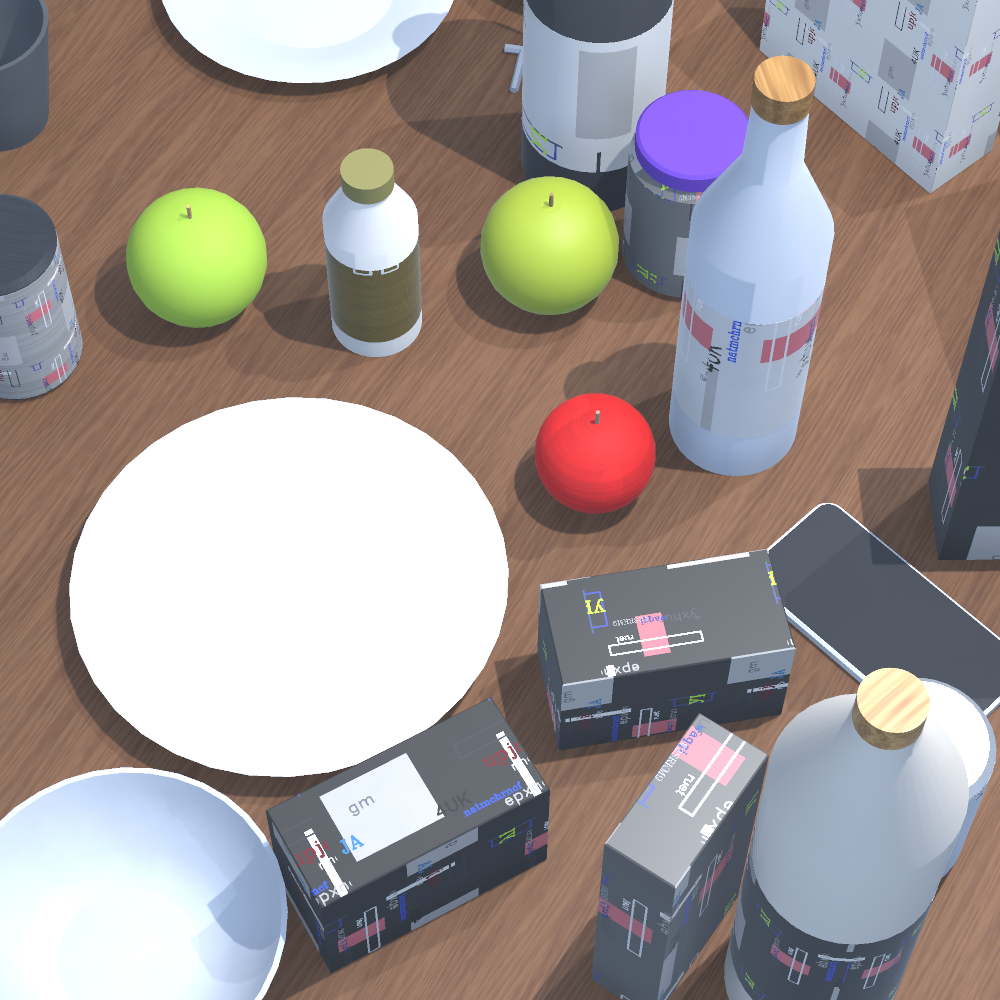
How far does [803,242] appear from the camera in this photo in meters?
1.255

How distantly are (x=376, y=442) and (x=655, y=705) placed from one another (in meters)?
0.241

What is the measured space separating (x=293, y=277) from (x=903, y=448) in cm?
38.7

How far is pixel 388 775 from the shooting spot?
3.999 ft

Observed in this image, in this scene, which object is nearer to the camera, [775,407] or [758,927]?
[758,927]

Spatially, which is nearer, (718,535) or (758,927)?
(758,927)

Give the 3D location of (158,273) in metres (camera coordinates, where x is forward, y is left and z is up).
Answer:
(1.419, 0.200, 0.133)

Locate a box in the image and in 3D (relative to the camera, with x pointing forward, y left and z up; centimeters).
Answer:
(663, 648), at (127.1, -8.6, -7.8)

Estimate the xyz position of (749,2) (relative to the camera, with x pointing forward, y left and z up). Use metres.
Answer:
(1.620, -0.167, 0.333)

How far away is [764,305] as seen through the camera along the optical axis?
1.278 m

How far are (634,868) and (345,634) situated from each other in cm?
30.4

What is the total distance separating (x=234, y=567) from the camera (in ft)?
4.530

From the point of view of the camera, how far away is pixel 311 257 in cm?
150.4

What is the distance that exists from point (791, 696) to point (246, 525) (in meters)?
0.326

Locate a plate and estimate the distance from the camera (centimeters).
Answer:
(288, 586), 137.4 centimeters

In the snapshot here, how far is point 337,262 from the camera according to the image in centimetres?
139.7

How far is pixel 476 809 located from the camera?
1.209 m

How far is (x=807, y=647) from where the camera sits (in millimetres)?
1359

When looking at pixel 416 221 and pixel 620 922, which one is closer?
pixel 620 922
